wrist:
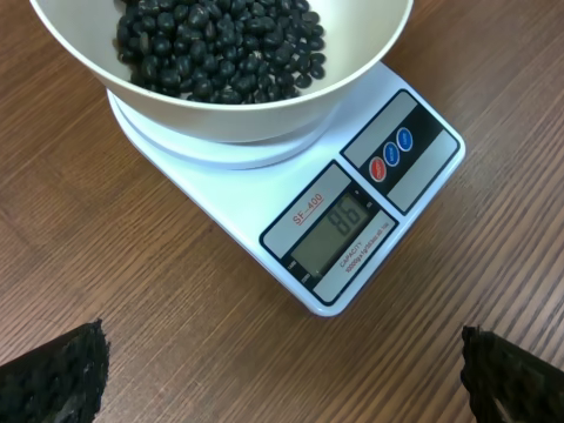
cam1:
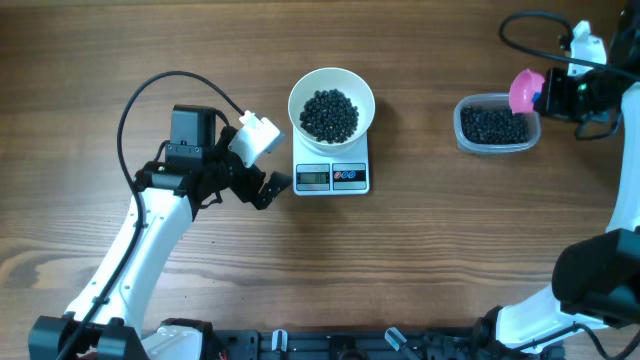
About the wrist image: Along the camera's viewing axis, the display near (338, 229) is 22.1 centimeters out.
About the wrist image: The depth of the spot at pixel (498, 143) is 27.2 centimeters.
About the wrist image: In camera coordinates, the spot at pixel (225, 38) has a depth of 20.3 centimeters.
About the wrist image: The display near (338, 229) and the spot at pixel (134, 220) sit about 12.2 centimeters from each other.
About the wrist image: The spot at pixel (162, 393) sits 20.6 centimeters from the camera.
